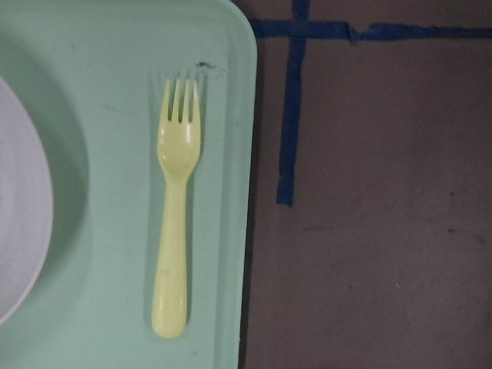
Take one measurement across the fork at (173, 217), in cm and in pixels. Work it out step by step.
Real size ≈ 15.0 cm
Edges: (165, 337), (182, 95)
Size in the image = √((182 − 165)² + (337 − 95)²) = 243 px
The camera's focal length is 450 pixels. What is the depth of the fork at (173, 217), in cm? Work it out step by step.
Depth = focal length × real size / size in the image = 450 × 15.0 / 243 = 27.8 cm
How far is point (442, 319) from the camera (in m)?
0.30
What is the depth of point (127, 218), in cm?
27.7
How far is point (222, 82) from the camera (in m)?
0.26
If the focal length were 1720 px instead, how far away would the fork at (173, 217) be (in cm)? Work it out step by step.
Depth = focal length × real size / size in the image = 1720 × 15.0 / 243 = 106.2 cm
